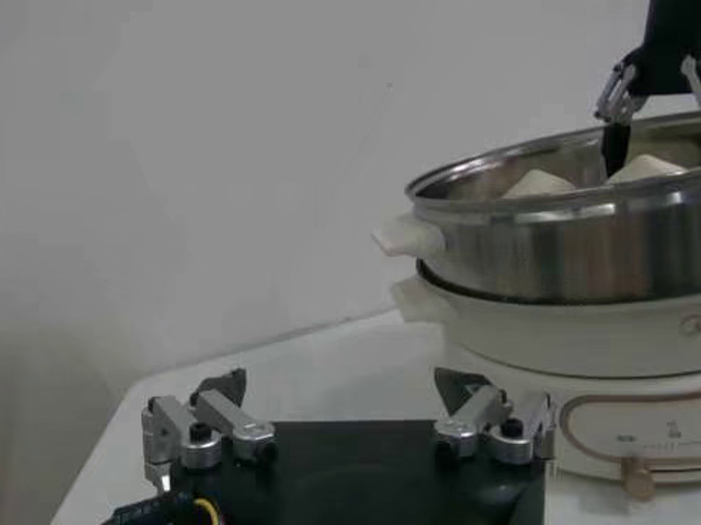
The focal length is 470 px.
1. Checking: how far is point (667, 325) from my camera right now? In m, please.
0.293 m
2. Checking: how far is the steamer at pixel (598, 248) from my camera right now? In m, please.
0.287 m
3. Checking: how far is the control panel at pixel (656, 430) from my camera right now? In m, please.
0.316 m
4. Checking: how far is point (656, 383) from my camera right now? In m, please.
0.310 m
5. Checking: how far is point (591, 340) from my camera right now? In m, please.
0.313 m
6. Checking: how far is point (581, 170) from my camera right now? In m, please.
0.520 m
